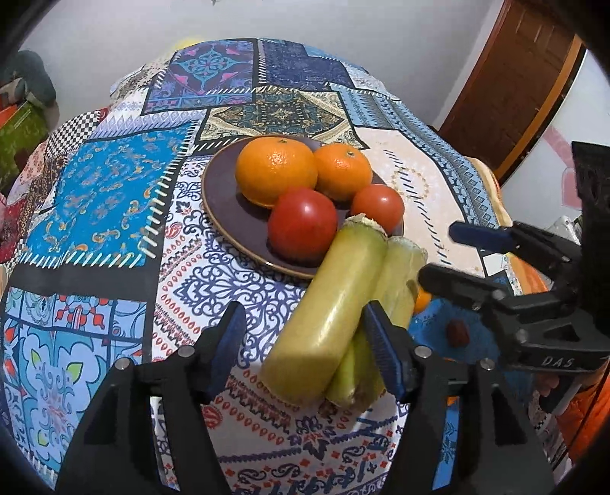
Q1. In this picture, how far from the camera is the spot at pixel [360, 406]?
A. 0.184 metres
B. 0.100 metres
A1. B.

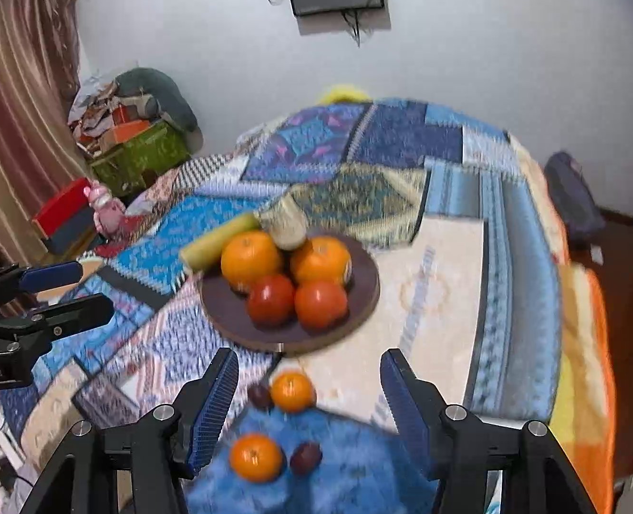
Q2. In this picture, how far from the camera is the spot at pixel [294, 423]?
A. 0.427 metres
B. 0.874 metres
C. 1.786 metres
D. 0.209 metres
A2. D.

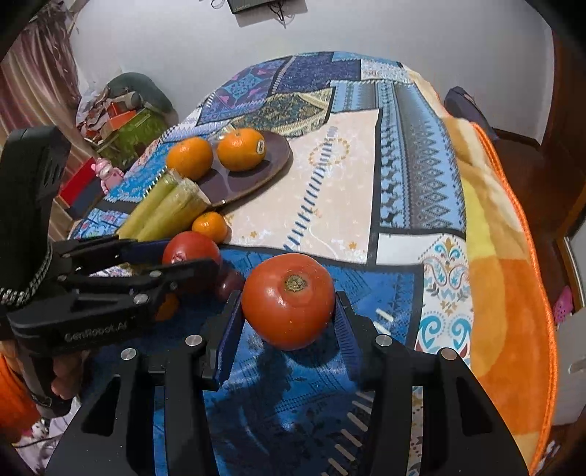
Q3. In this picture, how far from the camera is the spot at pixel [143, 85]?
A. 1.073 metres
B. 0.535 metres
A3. A.

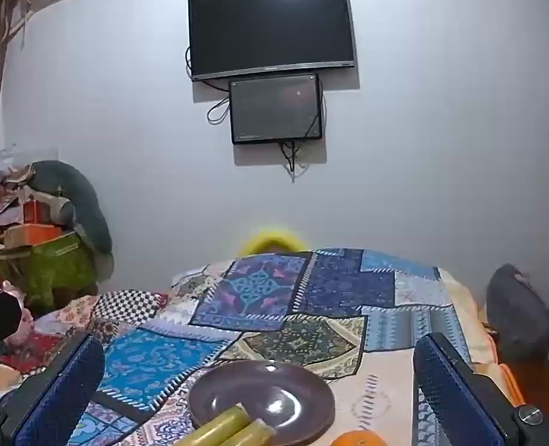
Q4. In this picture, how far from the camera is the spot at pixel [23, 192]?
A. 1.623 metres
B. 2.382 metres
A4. A.

